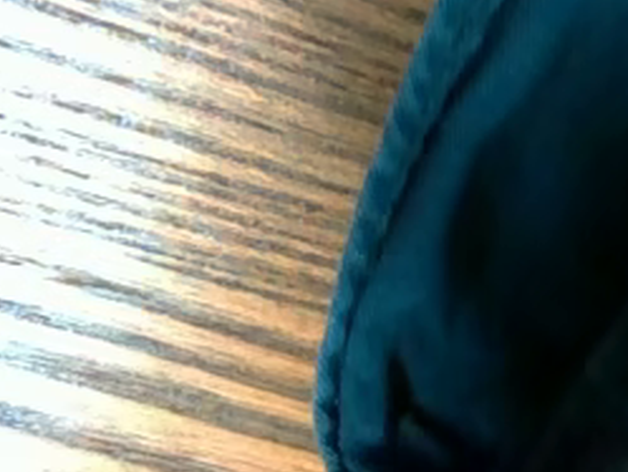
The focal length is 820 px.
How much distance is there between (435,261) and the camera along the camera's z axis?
7.9 centimetres

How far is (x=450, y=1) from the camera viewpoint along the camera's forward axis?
6.8 centimetres

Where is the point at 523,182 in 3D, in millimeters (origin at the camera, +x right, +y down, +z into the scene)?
(20, -5, 76)

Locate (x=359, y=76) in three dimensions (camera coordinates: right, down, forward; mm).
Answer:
(4, -14, 72)

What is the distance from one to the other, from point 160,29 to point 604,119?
39 mm

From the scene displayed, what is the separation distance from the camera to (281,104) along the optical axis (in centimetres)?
7.4

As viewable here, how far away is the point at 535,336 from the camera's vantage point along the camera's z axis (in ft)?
0.269

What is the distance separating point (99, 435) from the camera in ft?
0.291

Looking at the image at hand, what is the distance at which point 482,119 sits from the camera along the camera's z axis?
0.074 m

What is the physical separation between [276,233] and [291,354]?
0.043 feet

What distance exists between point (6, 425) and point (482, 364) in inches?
1.88

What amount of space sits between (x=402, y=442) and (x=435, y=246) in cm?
2.3

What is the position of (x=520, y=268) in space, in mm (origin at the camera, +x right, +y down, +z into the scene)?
(20, 3, 79)

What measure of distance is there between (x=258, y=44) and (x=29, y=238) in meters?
0.027

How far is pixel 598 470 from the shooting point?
85 mm

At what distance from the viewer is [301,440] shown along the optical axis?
8.8 cm

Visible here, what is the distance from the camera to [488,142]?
0.075 metres
